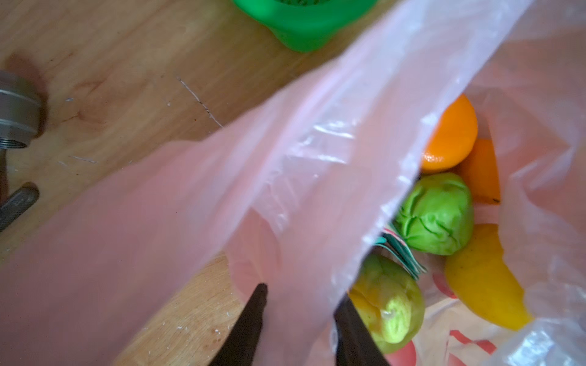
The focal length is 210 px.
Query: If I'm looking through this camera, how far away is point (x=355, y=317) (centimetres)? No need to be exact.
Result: Its depth is about 7 centimetres.
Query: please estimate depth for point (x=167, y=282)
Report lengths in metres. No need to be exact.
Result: Roughly 0.22 metres.
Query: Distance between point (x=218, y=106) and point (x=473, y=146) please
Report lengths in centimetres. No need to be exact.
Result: Somewhere around 25 centimetres.
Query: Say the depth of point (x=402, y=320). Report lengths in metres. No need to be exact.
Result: I'd say 0.15 metres.
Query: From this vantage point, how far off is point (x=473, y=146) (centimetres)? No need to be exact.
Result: Close to 18 centimetres.
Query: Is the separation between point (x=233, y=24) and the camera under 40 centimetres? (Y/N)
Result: Y
